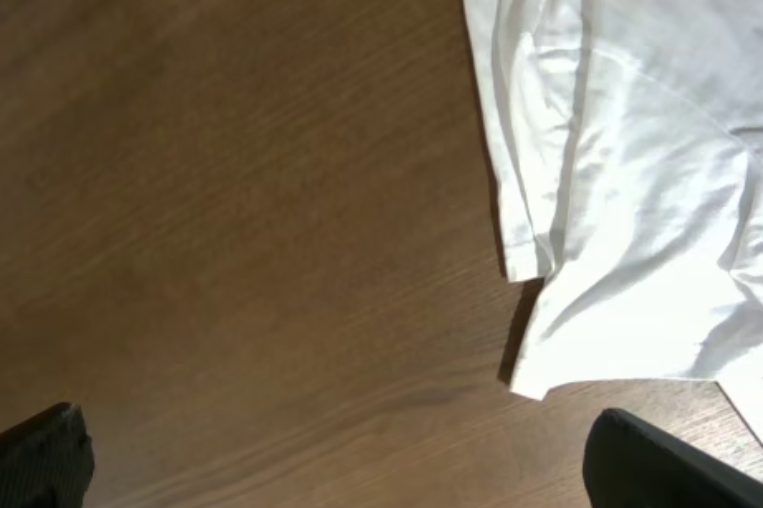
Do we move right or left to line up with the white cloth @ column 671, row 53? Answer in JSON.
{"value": "right"}
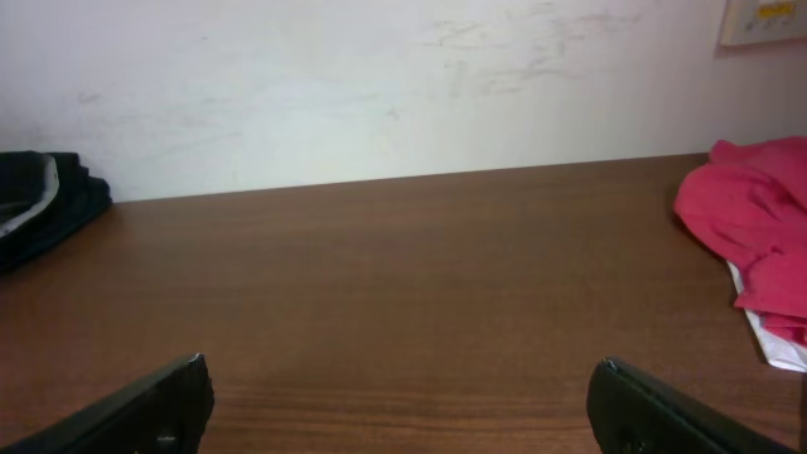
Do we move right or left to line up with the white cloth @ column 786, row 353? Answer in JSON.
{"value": "right"}
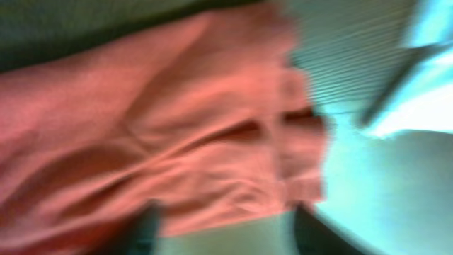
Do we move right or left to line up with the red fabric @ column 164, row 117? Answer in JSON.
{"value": "left"}
